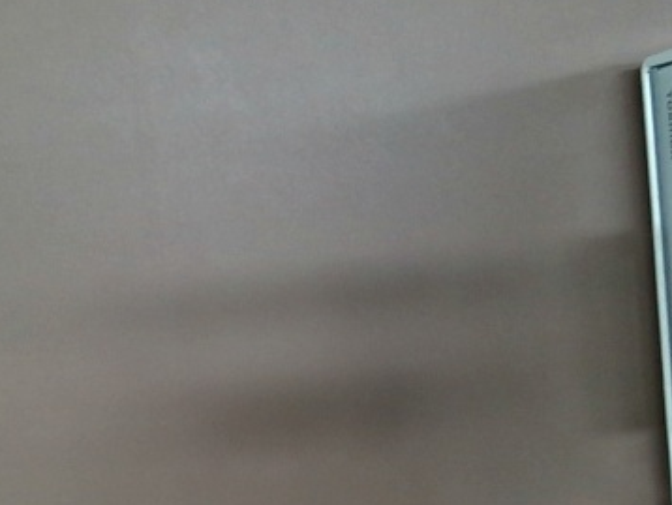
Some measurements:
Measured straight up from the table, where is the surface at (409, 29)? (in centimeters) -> Approximately 0.0 centimetres.
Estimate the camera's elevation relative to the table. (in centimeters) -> Approximately 51.1 centimetres.
